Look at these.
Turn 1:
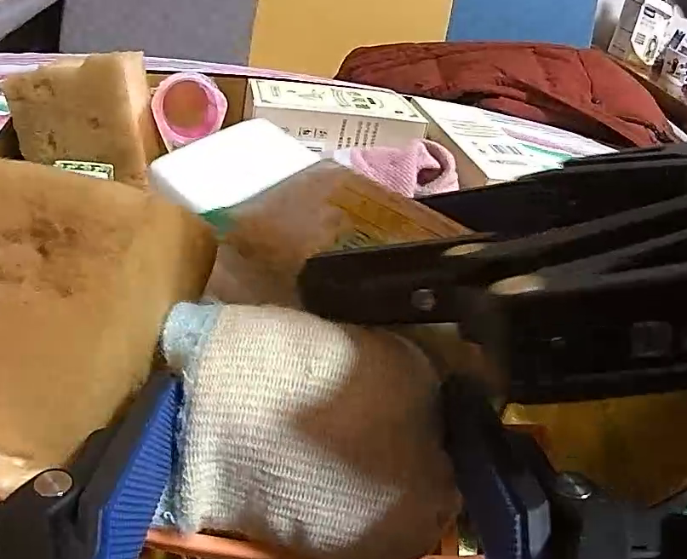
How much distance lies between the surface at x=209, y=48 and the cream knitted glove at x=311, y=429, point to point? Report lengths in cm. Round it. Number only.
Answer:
95
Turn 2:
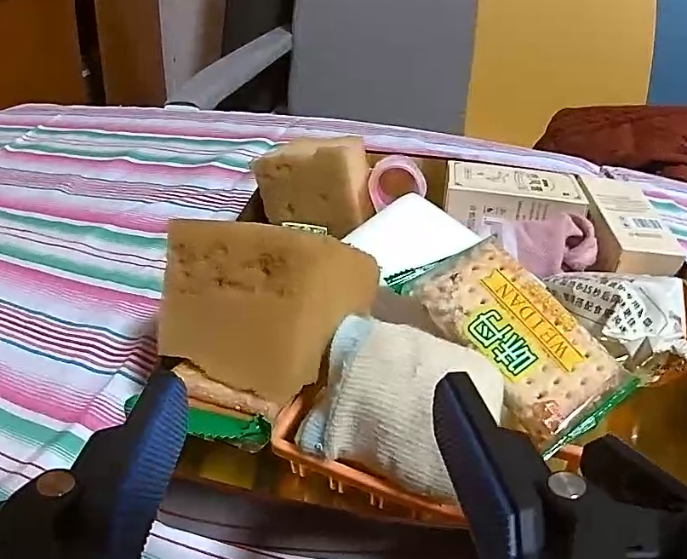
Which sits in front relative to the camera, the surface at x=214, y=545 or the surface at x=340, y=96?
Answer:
surface at x=214, y=545
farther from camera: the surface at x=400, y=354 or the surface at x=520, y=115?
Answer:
surface at x=520, y=115
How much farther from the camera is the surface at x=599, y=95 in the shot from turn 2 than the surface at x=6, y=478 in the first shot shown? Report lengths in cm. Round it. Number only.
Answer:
83
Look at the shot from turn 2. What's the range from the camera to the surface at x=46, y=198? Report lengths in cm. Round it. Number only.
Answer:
42
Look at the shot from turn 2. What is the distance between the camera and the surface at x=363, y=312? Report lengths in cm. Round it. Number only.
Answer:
23
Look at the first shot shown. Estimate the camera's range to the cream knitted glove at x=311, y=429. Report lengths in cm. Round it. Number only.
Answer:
10
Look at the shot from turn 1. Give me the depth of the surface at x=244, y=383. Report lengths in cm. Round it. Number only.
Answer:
10
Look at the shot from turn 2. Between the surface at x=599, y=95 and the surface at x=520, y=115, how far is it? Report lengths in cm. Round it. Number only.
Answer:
18
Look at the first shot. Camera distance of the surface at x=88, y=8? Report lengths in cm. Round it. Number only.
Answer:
81
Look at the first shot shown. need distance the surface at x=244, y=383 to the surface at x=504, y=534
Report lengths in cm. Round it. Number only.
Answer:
6
